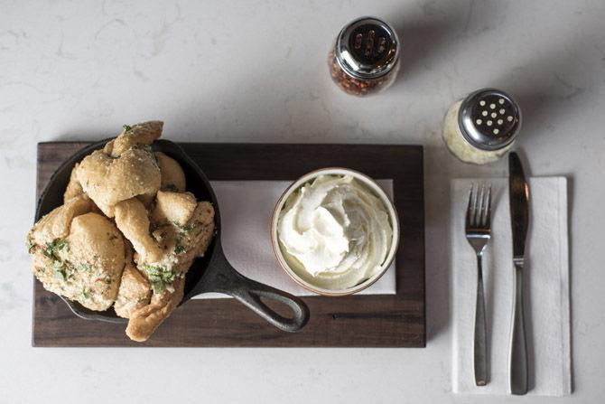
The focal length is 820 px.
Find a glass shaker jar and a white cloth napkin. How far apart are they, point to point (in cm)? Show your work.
Glass shaker jar: pixel (482, 126), depth ≈ 74.6 cm
White cloth napkin: pixel (500, 289), depth ≈ 79.4 cm
Difference in the image plane ≈ 15.6 cm
Depth difference = 79.4 - 74.6 = 4.8 cm
Distance = sqrt(difference in the image plane^2 + depth difference^2) = sqrt(15.6^2 + 4.8^2) = 16.3 cm
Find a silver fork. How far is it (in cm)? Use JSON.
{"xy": [479, 243], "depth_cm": 78.8}
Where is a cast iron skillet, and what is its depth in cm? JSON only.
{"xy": [203, 267], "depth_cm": 70.6}
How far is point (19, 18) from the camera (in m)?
0.812
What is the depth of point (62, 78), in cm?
80.8
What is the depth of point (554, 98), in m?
0.818
